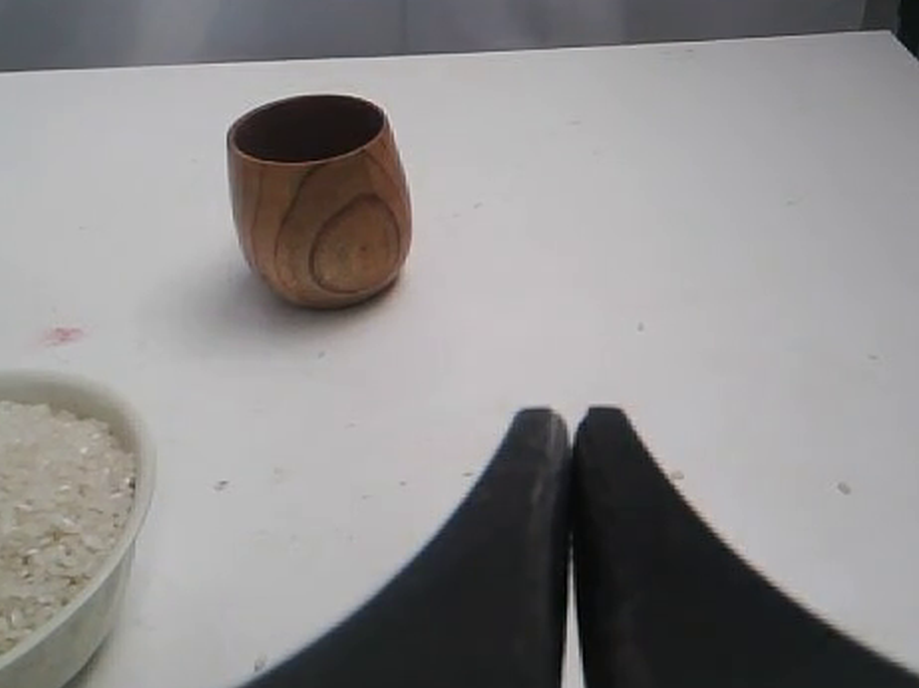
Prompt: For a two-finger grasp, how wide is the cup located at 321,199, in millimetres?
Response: 70 millimetres or so.

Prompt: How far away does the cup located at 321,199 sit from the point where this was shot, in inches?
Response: The cup located at 321,199 sits about 15.5 inches away.

